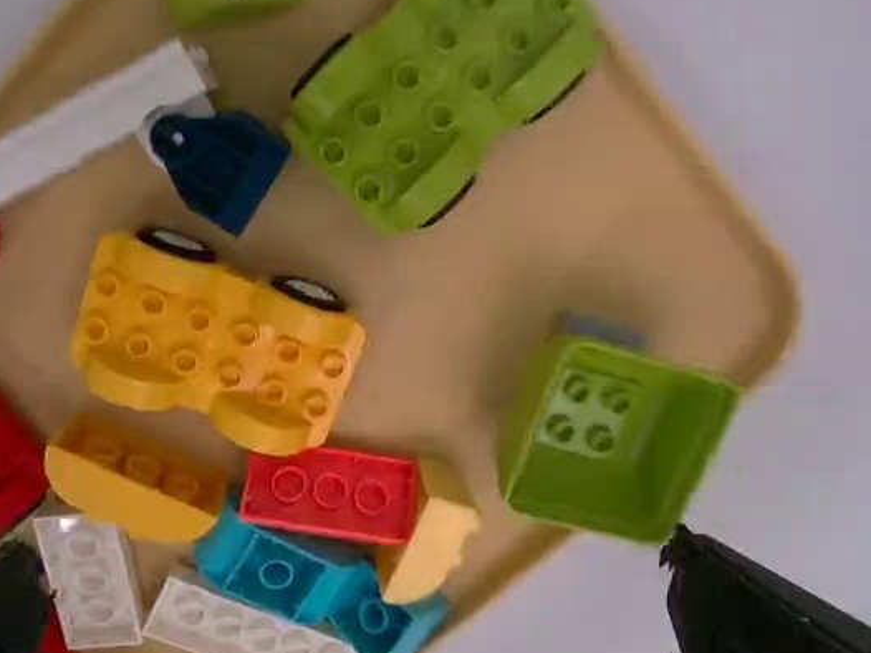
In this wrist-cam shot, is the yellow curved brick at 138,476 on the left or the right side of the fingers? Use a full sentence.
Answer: With the gripper as reference, the yellow curved brick at 138,476 sits to the left.
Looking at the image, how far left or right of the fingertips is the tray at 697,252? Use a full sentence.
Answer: Taken left-right from the claw, the tray at 697,252 is located 13.0 cm to the right.
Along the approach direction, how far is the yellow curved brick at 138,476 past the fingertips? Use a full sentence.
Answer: The approach-axis offset between the TCP and the yellow curved brick at 138,476 is 11.8 cm.
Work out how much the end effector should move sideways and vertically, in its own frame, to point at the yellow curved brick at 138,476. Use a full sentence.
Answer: In the gripper's frame, pointing the fingers straight at the yellow curved brick at 138,476 calls for a shift of 7.9 cm to the left and 7.5 cm down.
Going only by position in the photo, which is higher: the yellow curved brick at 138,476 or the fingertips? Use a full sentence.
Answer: In the photo, the yellow curved brick at 138,476 appears higher than the fingertips.
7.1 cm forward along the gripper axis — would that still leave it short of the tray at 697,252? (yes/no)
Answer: yes
